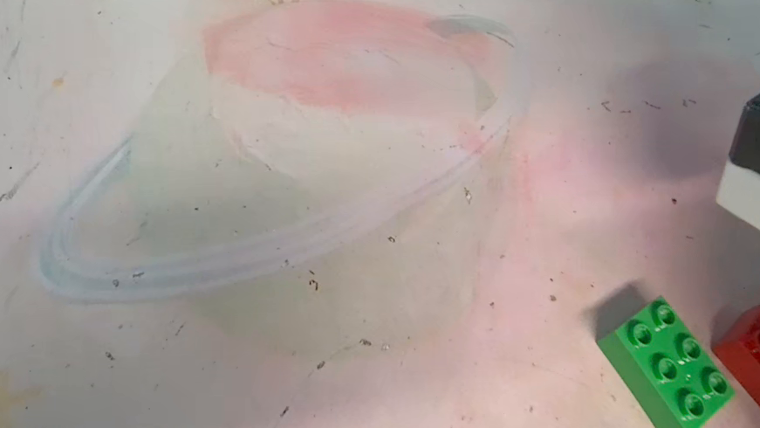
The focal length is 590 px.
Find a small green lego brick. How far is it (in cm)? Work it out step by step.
Position in the image: (677, 384)
Edges: (634, 395), (701, 346)
Apparent size = √((701 - 634)² + (395 - 346)²) = 83 px
True size ≈ 3.5 cm
Depth = focal length × true size / apparent size = 590 × 3.5 / 83 = 24.9 cm
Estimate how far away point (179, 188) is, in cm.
27.6
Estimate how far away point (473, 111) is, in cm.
32.3
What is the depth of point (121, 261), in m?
0.26
